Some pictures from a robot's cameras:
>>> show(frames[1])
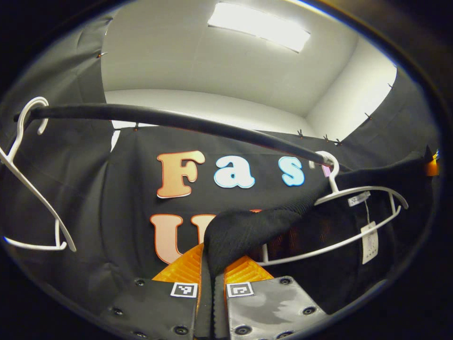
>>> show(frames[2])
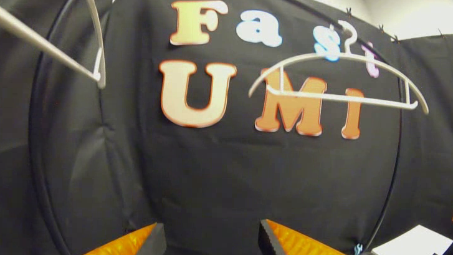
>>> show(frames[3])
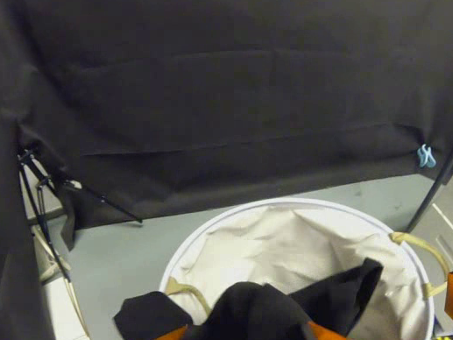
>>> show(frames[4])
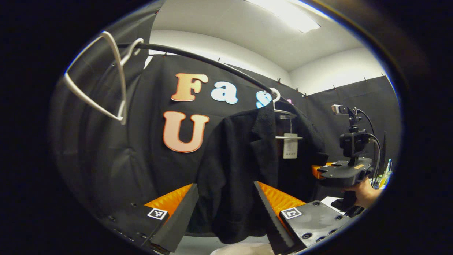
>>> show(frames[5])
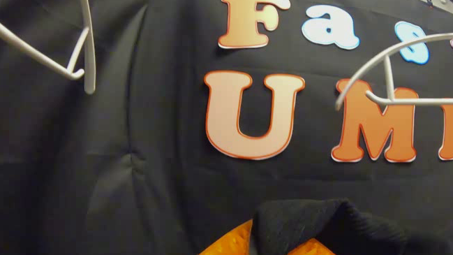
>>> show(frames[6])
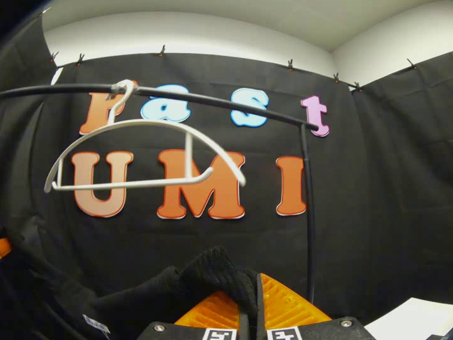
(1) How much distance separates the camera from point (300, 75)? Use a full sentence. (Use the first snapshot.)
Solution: The range from the camera to point (300, 75) is 56.9 inches.
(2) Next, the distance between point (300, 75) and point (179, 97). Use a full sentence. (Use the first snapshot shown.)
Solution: Taking depth into account, point (300, 75) and point (179, 97) are 63.4 inches apart.
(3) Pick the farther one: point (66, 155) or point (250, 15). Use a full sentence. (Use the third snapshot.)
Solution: In terms of distance to the camera, between point (66, 155) and point (250, 15) the larger belongs to point (66, 155).
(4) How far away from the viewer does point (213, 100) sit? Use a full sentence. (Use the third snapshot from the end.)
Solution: The distance from the camera to point (213, 100) is 36.3 inches.
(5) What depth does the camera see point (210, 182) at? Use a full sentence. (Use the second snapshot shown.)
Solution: As far as I can tell, point (210, 182) is 35.0 inches from the camera.
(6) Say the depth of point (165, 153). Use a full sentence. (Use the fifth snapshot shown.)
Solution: The image puts point (165, 153) at a depth of 30.1 inches.
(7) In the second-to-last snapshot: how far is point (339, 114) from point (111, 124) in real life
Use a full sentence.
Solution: The distance of point (111, 124) from point (339, 114) is about 29.8 inches.
